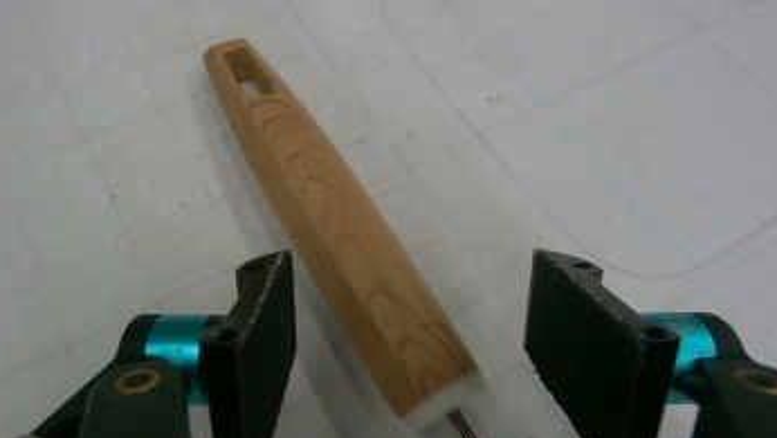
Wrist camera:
the wooden handle at pixel <382, 302> width (real) (centimetres): 2.2
distance from camera to the wooden handle at pixel <382, 302> (centimetres): 10.7
